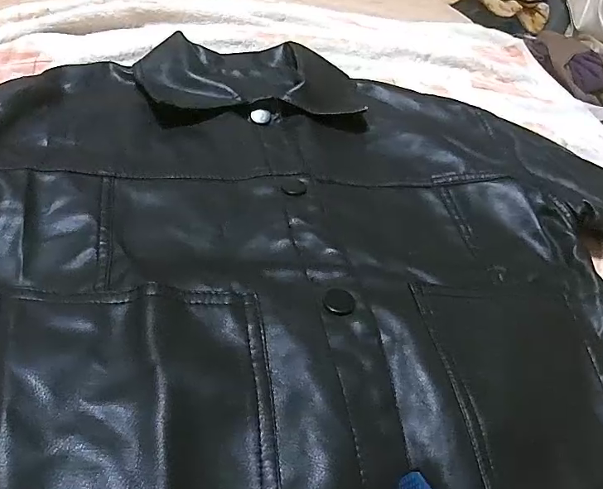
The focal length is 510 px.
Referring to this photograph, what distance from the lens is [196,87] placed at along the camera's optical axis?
0.403m

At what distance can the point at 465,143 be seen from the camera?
43.9 centimetres

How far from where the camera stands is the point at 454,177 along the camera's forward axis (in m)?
0.393

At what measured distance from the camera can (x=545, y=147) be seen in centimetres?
45.8

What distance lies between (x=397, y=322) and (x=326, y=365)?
0.053 m

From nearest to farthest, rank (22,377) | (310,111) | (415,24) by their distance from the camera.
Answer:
(22,377) → (310,111) → (415,24)

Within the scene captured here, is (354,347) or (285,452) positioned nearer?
(285,452)

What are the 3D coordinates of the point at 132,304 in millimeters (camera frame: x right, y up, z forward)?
(-78, -27, 227)

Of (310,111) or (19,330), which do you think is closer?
(19,330)

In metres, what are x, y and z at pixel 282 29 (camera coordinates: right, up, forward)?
(-0.012, 0.282, 0.628)

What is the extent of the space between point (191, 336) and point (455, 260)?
0.187m

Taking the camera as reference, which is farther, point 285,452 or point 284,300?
point 284,300

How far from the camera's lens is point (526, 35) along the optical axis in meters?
1.745

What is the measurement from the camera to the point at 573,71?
1497 mm

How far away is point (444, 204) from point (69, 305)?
269 mm

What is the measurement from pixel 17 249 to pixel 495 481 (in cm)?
27.4

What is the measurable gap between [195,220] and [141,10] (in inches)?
15.27

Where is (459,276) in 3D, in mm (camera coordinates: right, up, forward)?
(100, -17, 311)

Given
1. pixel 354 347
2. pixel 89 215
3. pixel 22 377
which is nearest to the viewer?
pixel 22 377

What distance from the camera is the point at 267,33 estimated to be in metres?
0.562

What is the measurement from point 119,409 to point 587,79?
180.1 cm

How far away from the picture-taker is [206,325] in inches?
9.00

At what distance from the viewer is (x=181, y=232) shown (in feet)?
0.947
